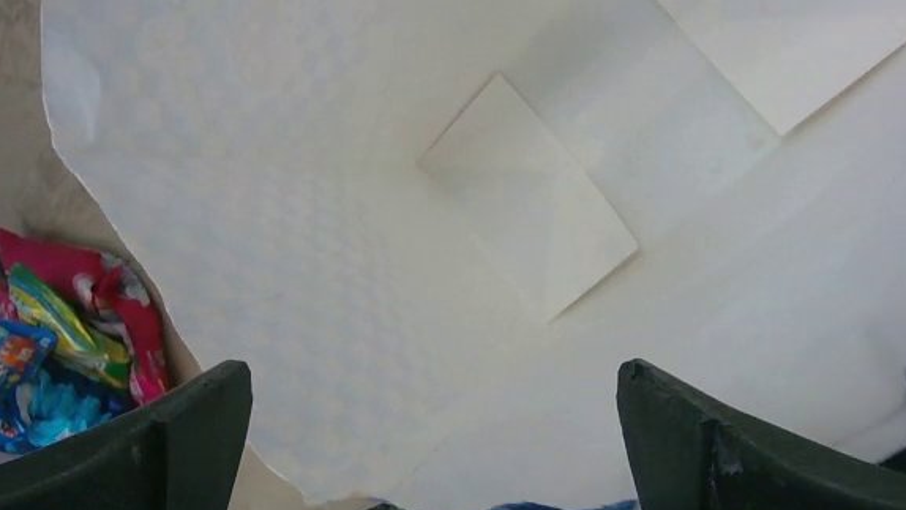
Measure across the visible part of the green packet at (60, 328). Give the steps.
True span ≈ 13.6 cm
Edges: (10, 288), (128, 383)
Span in the image = sqrt((128 - 10)^2 + (383 - 288)^2) = 151 px
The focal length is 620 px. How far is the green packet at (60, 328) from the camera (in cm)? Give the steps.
Distance from the camera = focal length * true span / span in the image = 620 * 13.6 / 151 = 55.8 cm
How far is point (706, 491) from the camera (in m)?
0.103
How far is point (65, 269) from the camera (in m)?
0.595
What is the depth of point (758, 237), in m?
0.367
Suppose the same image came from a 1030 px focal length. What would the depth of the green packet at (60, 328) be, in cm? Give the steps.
Distance from the camera = focal length * true span / span in the image = 1030 * 13.6 / 151 = 92.8 cm
